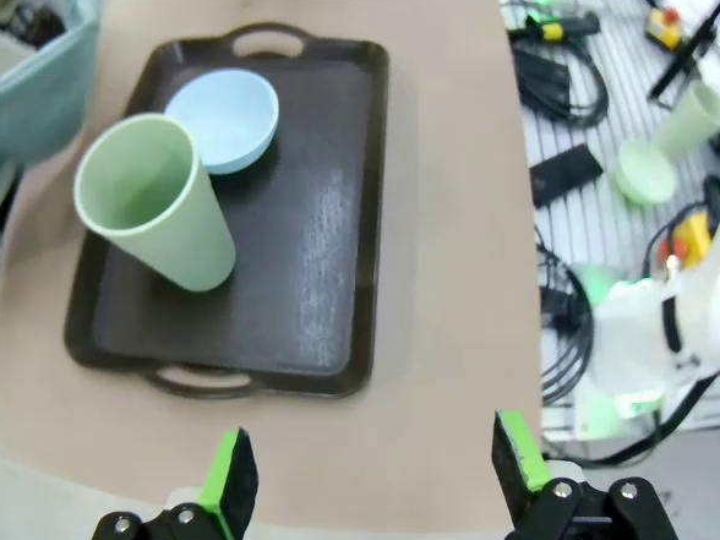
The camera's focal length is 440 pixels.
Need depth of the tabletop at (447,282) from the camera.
409 mm.
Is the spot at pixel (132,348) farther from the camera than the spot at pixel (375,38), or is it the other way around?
The spot at pixel (375,38).
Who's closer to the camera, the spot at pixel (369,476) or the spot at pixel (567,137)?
That would be the spot at pixel (369,476).
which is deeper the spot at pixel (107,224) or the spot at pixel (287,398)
The spot at pixel (287,398) is the more distant one.
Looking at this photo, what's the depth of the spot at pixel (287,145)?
Roughly 443 mm from the viewpoint.
